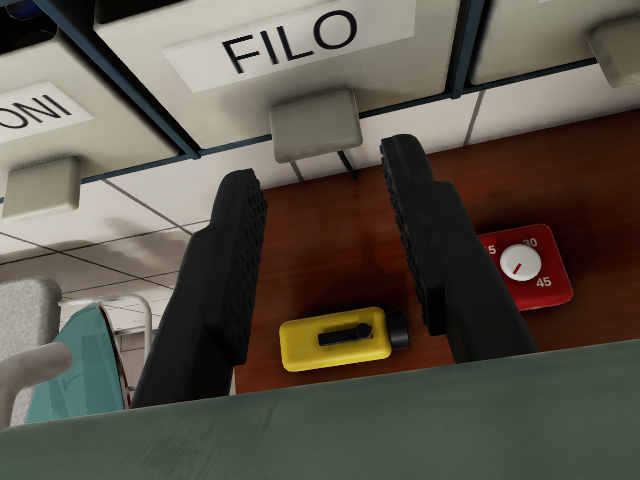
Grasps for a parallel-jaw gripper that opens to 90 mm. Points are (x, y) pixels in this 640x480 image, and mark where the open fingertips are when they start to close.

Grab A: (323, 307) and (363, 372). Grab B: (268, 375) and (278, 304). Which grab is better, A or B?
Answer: A

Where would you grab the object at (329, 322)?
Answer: [[339, 304], [351, 375]]

